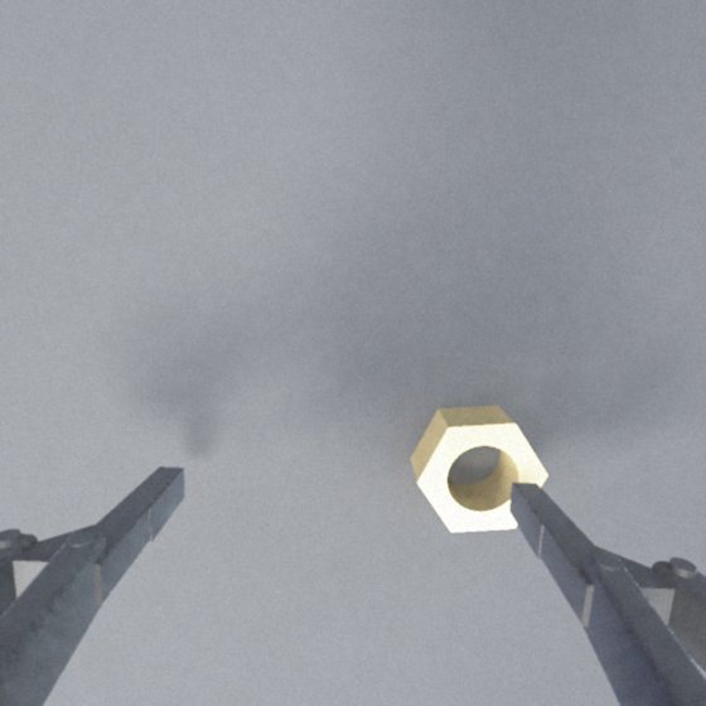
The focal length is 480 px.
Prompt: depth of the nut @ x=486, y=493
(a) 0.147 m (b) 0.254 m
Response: a

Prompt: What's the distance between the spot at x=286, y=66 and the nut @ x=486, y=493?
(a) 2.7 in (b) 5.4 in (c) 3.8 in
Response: b

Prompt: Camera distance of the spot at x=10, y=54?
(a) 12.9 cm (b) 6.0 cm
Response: a

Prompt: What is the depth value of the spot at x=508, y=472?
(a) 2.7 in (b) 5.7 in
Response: b

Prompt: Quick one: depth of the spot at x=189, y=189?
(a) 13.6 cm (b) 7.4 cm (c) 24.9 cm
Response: a

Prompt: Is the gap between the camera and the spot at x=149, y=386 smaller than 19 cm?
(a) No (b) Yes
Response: b

